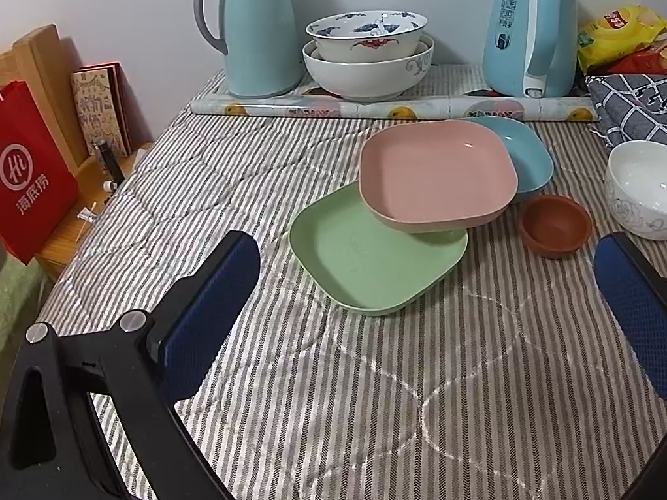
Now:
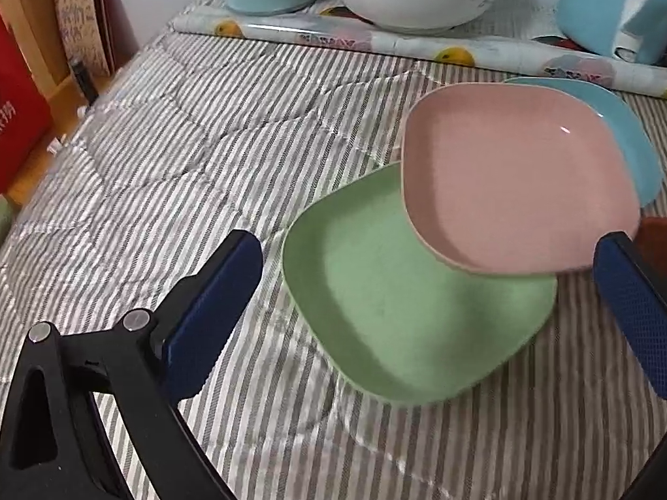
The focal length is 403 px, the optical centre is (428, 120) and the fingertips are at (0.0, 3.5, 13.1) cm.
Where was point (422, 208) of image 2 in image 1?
[376, 200]
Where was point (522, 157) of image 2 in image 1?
[442, 166]
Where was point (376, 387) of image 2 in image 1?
[355, 307]
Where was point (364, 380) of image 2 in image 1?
[347, 303]
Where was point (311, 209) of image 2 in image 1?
[306, 210]
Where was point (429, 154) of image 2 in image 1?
[380, 170]
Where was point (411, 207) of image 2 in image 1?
[369, 200]
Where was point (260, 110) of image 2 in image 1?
[265, 162]
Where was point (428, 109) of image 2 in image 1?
[377, 144]
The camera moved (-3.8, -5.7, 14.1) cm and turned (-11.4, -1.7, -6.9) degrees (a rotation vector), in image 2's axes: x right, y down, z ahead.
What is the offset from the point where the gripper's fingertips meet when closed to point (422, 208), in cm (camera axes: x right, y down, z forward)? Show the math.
In image 1: (376, 200)
Lens distortion: small
Without the rotation = (376, 200) rotated by (11.4, 1.7, 6.9) degrees = (385, 113)
Shift in y = 113 - 208 = -95 px
Pixels from centre = 113 - 120 = -7 px
Depth = (focal length × move down - pixels from centre × move ahead) / shift = (403 × (-5.7) - (-7) × 14.1) / (-95) = (-2297.1 - (-98.7)) / (-95) = -2198.4 / (-95) = 23.1 cm
Right of the camera = (x - centre x) × depth / focal length = (422 - 428) × 23.1 / 403 = -0.3 cm
Down from the camera = (y - centre y) × depth / focal length = (208 - 120) × 23.1 / 403 = 5.0 cm
Offset = (right, down, depth) - fingertips = (-0.3, 5.0, 23.1) - (0.0, 3.5, 13.1) = (-0.3, 1.5, 10.0) cm
Between the fingers? no
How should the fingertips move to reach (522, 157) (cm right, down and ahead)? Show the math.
In image 1: (442, 166)
Lens distortion: small
Without the rotation = (442, 166) rotated by (11.4, 1.7, 6.9) degrees = (453, 88)
Shift in x = 453 - 522 = -69 px
Pixels from centre = 453 - 428 = 25 px
Depth = (focal length × move right - pixels from centre × move ahead) / shift = (403 × (-3.8) - 25 × 14.1) / (-69) = (-1531.4 - 352.5) / (-69) = -1883.9 / (-69) = 27.3 cm
Right of the camera ≈ 6.5 cm
Down from the camera ≈ 2.6 cm
Offset = (right, down, depth) - fingertips = (6.5, 2.6, 27.3) - (0.0, 3.5, 13.1) = (6.5, -0.9, 14.2) cm
Between the fingers? no
